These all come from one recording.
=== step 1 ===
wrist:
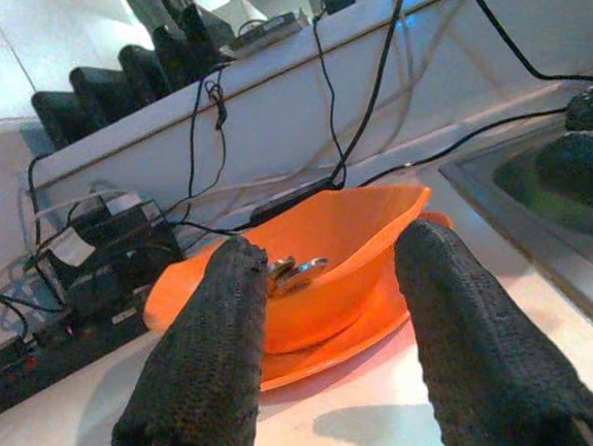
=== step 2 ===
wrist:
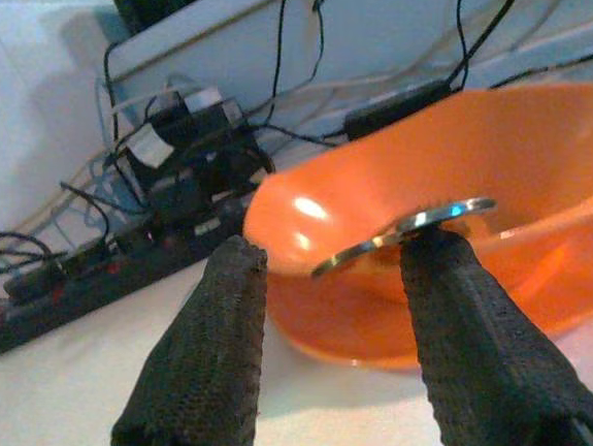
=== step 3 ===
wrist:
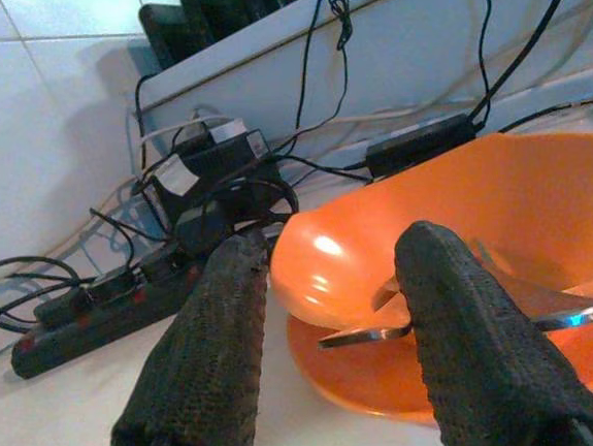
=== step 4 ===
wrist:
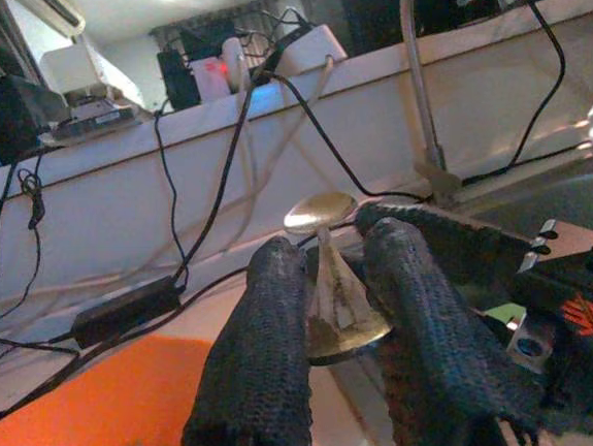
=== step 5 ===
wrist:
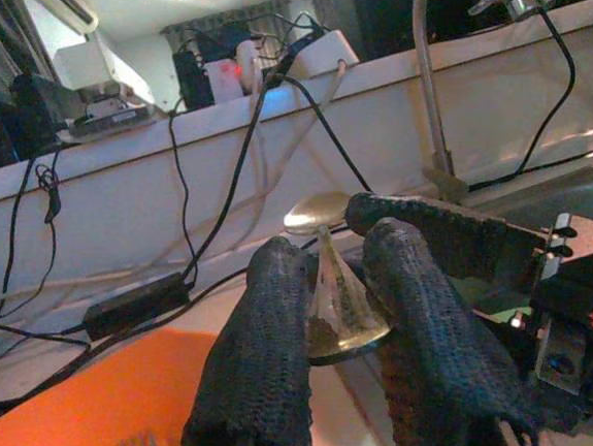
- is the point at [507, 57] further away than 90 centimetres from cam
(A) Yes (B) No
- B
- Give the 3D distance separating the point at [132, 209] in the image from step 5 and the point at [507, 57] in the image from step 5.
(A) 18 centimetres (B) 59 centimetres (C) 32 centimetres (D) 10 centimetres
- B
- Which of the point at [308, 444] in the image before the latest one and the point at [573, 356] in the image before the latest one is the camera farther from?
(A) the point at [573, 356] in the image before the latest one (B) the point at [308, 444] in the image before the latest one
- A
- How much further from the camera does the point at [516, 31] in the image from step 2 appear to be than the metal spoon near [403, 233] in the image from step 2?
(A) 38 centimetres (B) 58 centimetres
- A
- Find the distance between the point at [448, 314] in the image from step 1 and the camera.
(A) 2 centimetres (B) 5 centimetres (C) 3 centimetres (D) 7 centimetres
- D
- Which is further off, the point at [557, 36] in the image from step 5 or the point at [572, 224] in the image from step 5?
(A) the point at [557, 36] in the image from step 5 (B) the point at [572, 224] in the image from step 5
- A
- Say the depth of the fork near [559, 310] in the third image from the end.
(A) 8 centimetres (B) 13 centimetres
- A
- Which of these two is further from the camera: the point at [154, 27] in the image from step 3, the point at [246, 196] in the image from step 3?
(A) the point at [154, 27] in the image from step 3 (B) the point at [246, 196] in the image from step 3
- A
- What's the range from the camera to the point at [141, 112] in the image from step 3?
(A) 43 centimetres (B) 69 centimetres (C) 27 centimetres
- B
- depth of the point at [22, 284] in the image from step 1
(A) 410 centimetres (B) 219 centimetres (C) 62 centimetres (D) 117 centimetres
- C
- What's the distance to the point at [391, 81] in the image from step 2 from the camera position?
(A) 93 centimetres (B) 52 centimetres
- B
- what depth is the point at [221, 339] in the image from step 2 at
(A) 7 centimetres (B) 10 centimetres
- A
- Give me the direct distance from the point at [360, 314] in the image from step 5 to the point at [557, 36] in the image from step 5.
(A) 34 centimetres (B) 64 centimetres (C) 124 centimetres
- B
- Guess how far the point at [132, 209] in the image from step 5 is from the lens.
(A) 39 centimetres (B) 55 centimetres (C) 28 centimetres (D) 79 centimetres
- B
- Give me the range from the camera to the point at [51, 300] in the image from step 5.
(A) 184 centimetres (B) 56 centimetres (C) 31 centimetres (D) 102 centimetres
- B
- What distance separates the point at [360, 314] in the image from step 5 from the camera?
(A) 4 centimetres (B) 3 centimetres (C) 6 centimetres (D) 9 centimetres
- D
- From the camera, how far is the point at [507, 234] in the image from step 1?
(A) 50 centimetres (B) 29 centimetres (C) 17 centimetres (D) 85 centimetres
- B
